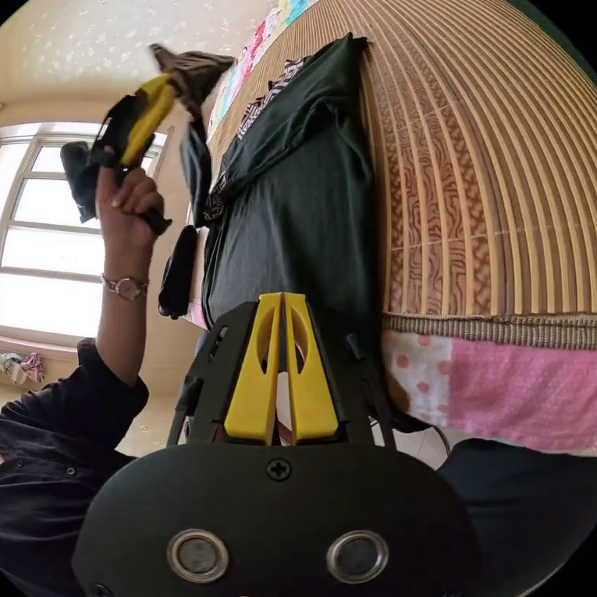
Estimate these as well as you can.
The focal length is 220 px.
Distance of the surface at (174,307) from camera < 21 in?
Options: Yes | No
No

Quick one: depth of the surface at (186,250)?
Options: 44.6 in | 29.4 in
29.4 in

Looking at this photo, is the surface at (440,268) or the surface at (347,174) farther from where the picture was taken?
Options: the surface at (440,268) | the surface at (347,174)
the surface at (347,174)

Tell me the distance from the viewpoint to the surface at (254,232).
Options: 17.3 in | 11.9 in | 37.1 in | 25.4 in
11.9 in

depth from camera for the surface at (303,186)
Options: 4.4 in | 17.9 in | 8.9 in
8.9 in

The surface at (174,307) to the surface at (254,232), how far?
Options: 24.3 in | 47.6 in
24.3 in

